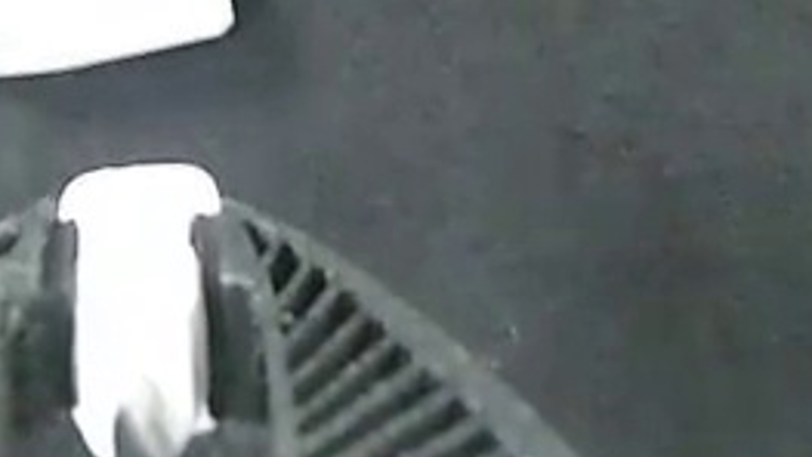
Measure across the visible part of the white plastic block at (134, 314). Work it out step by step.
Real size ≈ 1.2 cm
Opposite edges: (72, 318), (205, 310)
Size in pixels = √((205 − 72)² + (318 − 310)²) = 133 px
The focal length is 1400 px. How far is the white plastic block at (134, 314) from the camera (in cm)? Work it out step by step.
Distance from the camera = focal length × real size ÷ size in pixels = 1400 × 1.2 ÷ 133 = 12.6 cm
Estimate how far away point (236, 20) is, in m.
0.26
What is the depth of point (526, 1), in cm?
25.4
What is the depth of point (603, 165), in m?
0.24
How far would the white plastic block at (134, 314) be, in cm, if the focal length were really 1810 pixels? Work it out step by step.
Distance from the camera = focal length × real size ÷ size in pixels = 1810 × 1.2 ÷ 133 = 16.3 cm
